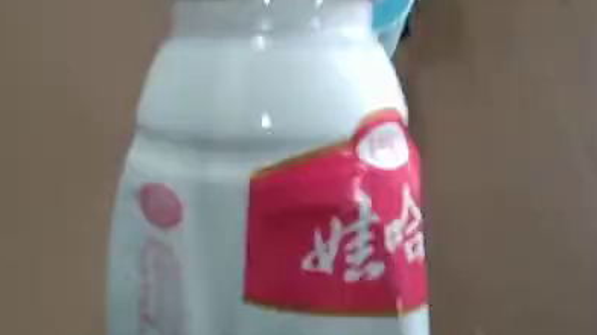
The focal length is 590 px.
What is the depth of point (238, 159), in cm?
8.4
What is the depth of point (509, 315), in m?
0.33
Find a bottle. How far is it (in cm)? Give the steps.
Location: (191, 233)
Edges: (122, 170), (419, 170)
Size in pixels = 419 - 122 = 297 px
Physical size ≈ 4.6 cm
Distance = focal length · physical size / size in pixels = 590 · 4.6 / 297 = 9.1 cm
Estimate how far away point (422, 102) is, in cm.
41.0
